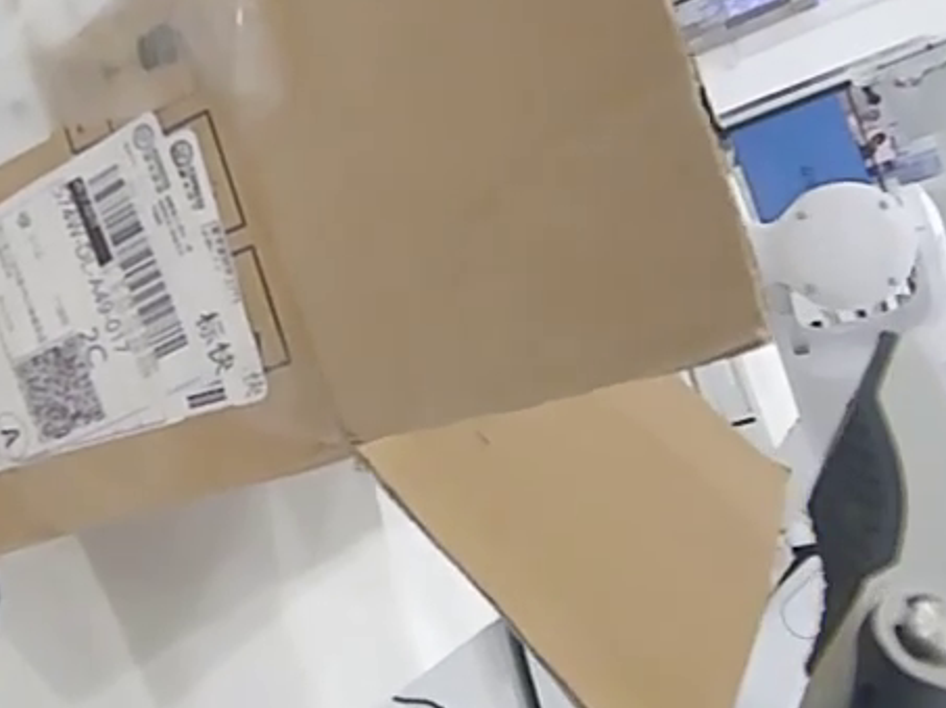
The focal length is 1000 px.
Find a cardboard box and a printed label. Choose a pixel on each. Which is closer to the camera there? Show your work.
Cardboard box: at (245, 72), depth ≈ 25.4 cm
Printed label: at (78, 316), depth ≈ 28.8 cm
Comparison: 25.4 < 28.8
Answer: cardboard box
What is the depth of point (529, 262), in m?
0.22
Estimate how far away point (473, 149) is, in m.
0.23
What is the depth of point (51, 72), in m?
0.28
